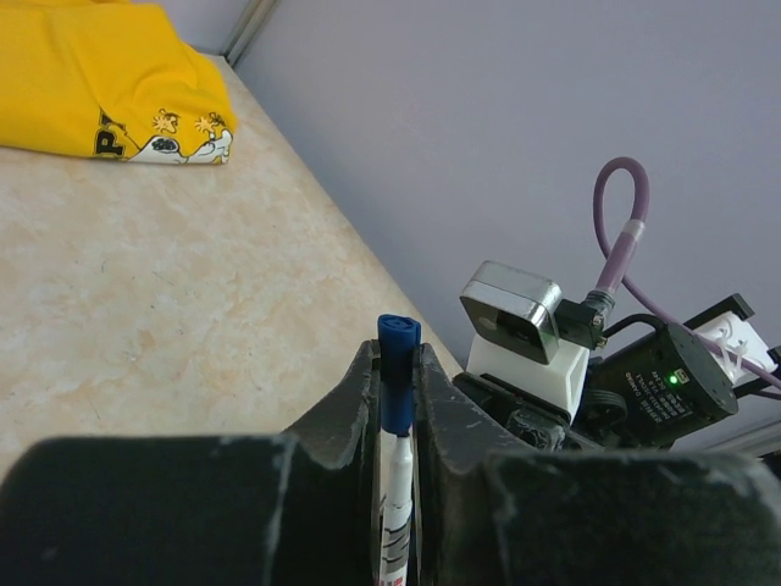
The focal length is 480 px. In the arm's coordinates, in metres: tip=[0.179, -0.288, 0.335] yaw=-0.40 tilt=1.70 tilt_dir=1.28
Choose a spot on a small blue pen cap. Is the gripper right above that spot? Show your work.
Small blue pen cap: pixel (397, 332)
Spot straight below the gripper: (399, 355)
Error right in the picture ≈ -0.009 m
Error up in the picture ≈ -0.004 m
Picture right, in the arm's axes = (cos(yaw), sin(yaw)) = (cos(-0.40), sin(-0.40)) = (0.921, -0.389)
Picture up, in the arm's axes = (-sin(yaw), cos(yaw)) = (0.389, 0.921)
Move = error right · picture right + error up · picture up = -0.009 · (0.921, -0.389) + (-0.004) · (0.389, 0.921) = (-0.010, 0.000) m
Target = tip + move = (0.179, -0.288) + (-0.010, 0.000) = (0.169, -0.288) m
Distance to move = √((-0.010)² + 0.000²) = 0.010 m
Lined up (within 0.02 m)? 0.010 < 0.02, so yes
